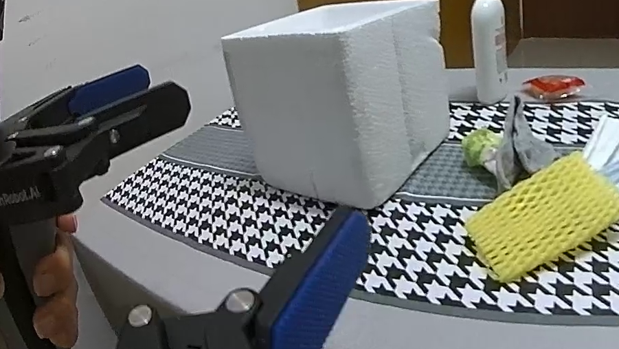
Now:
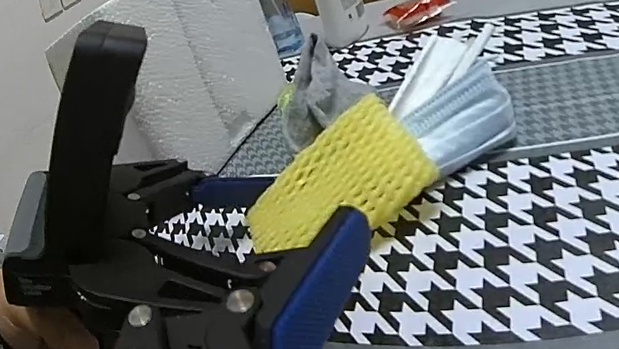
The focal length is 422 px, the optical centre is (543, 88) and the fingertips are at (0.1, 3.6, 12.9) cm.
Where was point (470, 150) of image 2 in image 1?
out of view
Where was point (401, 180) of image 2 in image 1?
[608, 210]
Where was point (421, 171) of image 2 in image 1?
out of view
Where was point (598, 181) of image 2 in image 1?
out of view
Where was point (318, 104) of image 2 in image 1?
[525, 152]
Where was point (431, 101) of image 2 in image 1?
[615, 163]
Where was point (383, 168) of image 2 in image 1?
[593, 203]
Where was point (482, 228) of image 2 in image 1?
out of view
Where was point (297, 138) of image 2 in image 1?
[503, 173]
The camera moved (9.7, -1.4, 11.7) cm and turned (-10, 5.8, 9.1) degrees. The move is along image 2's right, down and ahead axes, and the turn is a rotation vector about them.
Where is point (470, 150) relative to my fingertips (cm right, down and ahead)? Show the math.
In image 1: out of view, so can't triangulate
Depth: about 23.8 cm
Right of the camera = (x - centre x) * depth / focal length = (470 - 543) * 23.8 / 422 = -4.1 cm
Down from the camera = (y - centre y) * depth / focal length = (150 - 88) * 23.8 / 422 = 3.5 cm
From the fingertips = (right, down, depth) - fingertips = (-4.1, 3.5, 23.8) - (0.1, 3.6, 12.9) = (-4.2, -0.1, 10.9) cm
Is that point where the fingertips would close? no
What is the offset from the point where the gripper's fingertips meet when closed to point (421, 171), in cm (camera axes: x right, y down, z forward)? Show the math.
In image 1: out of view, so can't triangulate
Depth: about 20.4 cm
Right of the camera: about -6.2 cm
Down from the camera: about 4.2 cm
From the fingertips = (right, down, depth) - fingertips = (-6.2, 4.2, 20.4) - (0.1, 3.6, 12.9) = (-6.3, 0.6, 7.5) cm
Is that point where the fingertips would close? no
